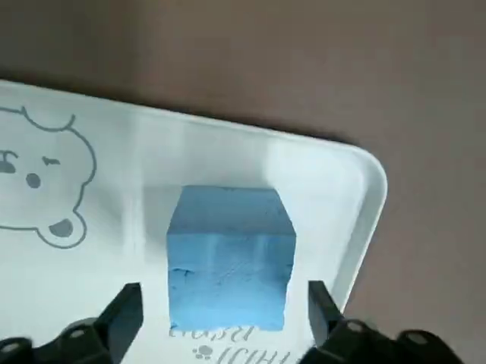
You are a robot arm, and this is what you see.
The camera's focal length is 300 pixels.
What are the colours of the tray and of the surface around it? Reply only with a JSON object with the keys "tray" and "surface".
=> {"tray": "white", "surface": "brown"}
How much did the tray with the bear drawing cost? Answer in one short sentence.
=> I can't tell from the photo how much the tray cost.
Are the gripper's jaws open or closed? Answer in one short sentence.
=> The gripper's jaws are open.
